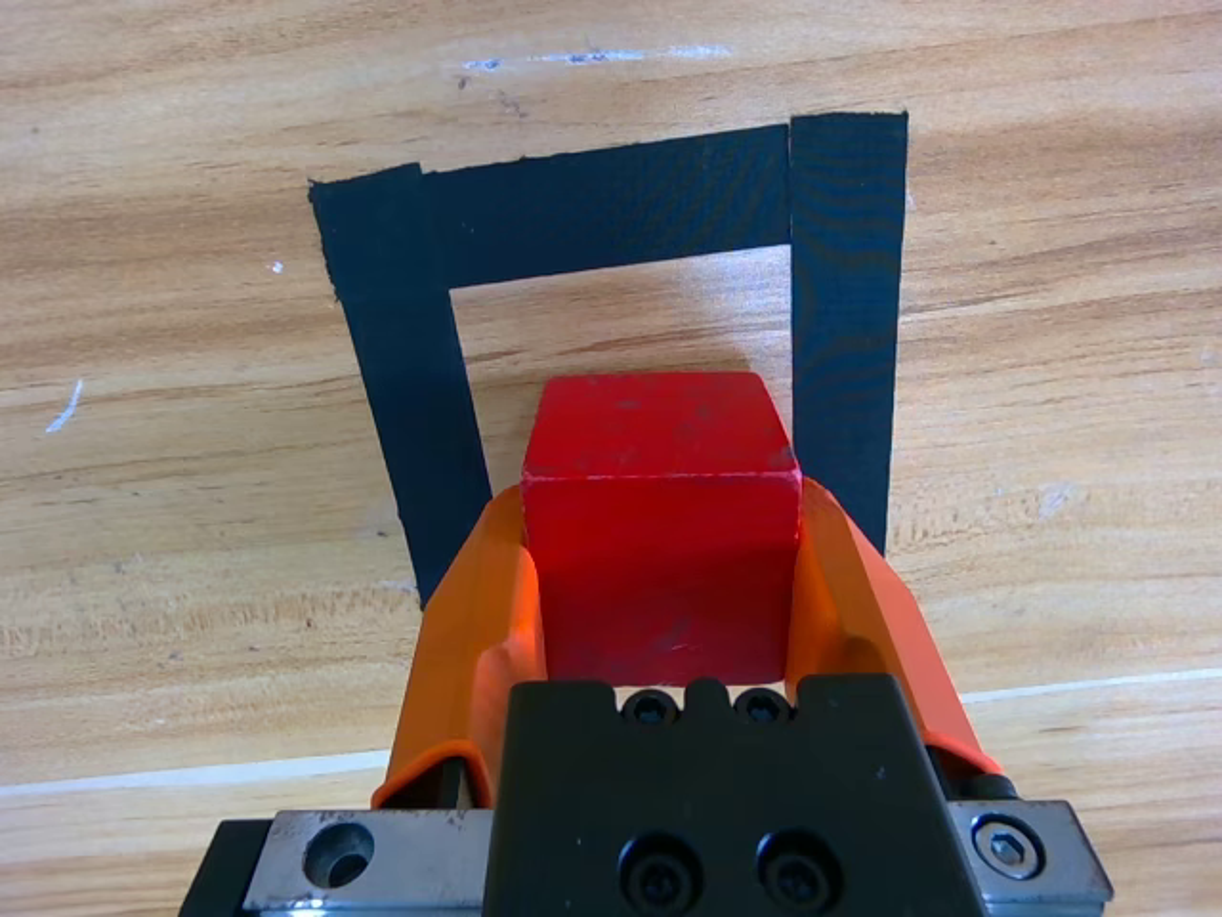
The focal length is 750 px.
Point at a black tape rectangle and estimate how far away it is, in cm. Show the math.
Position in the image: (694, 195)
Edges: (439, 230), (785, 184)
Size in pixels = sqrt((785 - 439)^2 + (230 - 184)^2) = 349 px
Physical size ≈ 6.1 cm
Depth = focal length * physical size / size in pixels = 750 * 6.1 / 349 = 13.1 cm
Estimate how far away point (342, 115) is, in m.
0.124
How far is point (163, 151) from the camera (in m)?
0.126
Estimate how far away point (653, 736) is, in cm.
7.4
